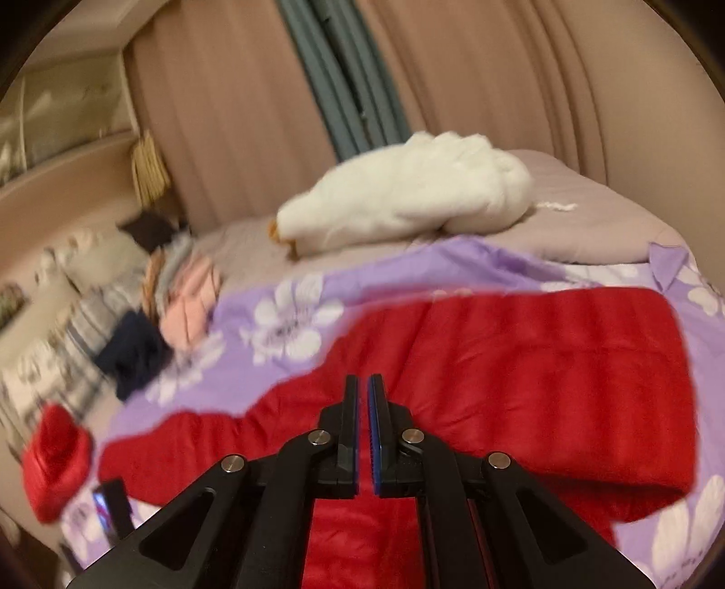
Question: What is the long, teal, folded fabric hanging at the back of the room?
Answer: A curtain

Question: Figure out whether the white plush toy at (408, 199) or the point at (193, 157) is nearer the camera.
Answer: white plush toy at (408, 199)

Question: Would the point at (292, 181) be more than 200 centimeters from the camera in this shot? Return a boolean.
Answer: false

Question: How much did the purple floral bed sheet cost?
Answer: I can't tell its price from the photo.

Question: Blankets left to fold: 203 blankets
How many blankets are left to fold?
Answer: 203 blankets

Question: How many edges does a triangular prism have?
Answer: Nine edges

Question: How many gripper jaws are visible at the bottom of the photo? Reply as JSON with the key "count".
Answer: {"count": 2}

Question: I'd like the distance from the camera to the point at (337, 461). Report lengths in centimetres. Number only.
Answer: 7.0

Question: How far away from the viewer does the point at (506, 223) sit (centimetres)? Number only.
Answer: 45.4

